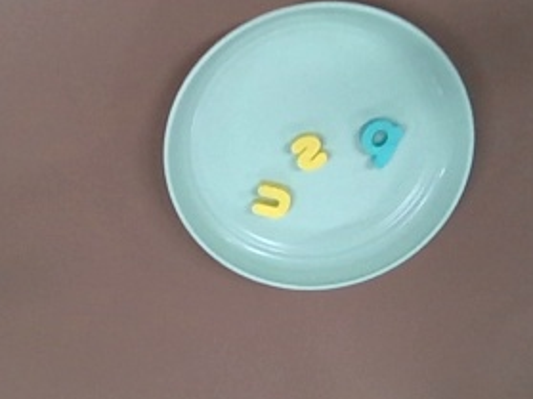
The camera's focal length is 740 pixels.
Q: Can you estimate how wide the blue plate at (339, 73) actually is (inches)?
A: 8
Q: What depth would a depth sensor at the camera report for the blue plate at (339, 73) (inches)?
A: 18
